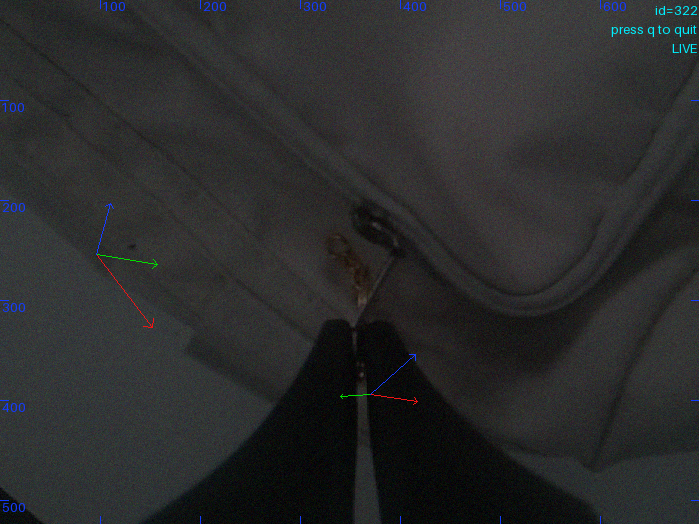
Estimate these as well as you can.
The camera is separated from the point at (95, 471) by 12.3 in.
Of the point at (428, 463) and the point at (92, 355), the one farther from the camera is the point at (92, 355).
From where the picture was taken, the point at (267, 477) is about 2.6 in away.
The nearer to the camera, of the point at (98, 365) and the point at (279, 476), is the point at (279, 476).
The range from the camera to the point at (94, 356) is 12.0 in.
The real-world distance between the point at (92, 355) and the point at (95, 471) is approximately 2.7 in.
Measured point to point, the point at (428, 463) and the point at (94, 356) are 11.1 in apart.
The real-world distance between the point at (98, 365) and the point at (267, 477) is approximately 10.9 in.
